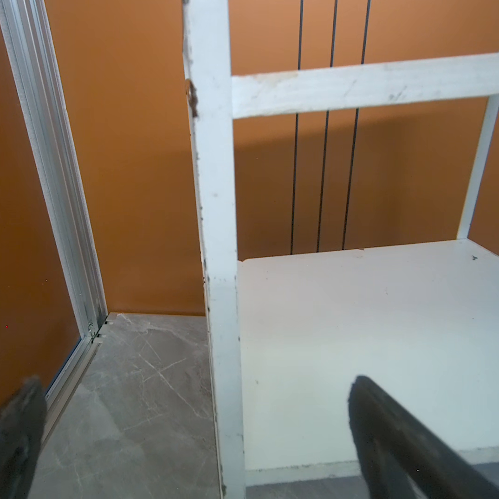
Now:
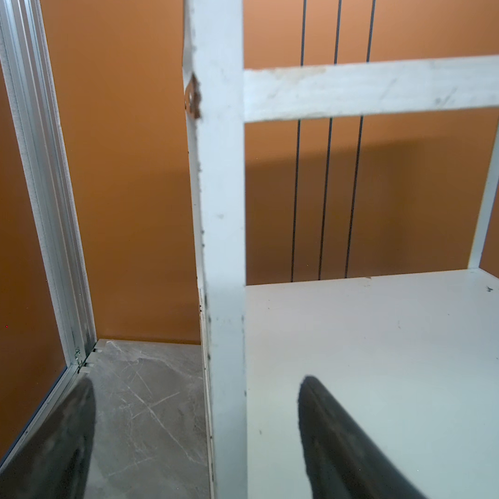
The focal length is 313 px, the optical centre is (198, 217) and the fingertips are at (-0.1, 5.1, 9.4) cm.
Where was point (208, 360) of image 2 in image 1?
[210, 332]
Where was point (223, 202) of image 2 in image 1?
[217, 184]
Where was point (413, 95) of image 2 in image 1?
[371, 92]
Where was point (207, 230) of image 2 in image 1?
[205, 206]
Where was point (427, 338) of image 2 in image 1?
[411, 302]
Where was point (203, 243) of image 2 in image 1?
[202, 218]
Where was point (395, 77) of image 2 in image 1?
[355, 78]
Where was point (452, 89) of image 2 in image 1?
[403, 87]
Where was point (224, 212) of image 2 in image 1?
[218, 192]
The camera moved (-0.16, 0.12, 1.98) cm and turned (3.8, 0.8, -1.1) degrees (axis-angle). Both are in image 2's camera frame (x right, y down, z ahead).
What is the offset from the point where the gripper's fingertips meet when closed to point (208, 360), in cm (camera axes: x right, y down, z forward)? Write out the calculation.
Match in image 1: (210, 332)
Lens distortion: small
With the camera's turn undone = (210, 332) rotated by (-3.8, -0.8, 1.1) degrees = (203, 356)
Disparity in x = 203 − 208 = -5 px, too small to triangulate
Estimated depth ≈ 8.9 cm
Right of the camera ≈ 0.3 cm
Down from the camera ≈ 3.8 cm
Offset = (right, down, depth) − fingertips = (0.3, 3.8, 8.9) − (-0.1, 5.1, 9.4) = (0.4, -1.3, -0.5) cm
Between the fingers? maybe
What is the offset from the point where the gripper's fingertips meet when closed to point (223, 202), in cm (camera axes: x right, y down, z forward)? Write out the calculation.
Match in image 1: (217, 184)
Lens distortion: small, but non-square pixels can throw off triangulation
Estimated depth ≈ 7.7 cm
Right of the camera = (x − centre x) × depth ÷ focal length = (223 − 198) × 7.7 ÷ 313 = 0.6 cm
Down from the camera = (y − centre y) × depth ÷ focal length = (202 − 217) × 7.7 ÷ 313 = -0.4 cm
Offset = (right, down, depth) − fingertips = (0.6, -0.4, 7.7) − (-0.1, 5.1, 9.4) = (0.7, -5.5, -1.7) cm
Between the fingers? no
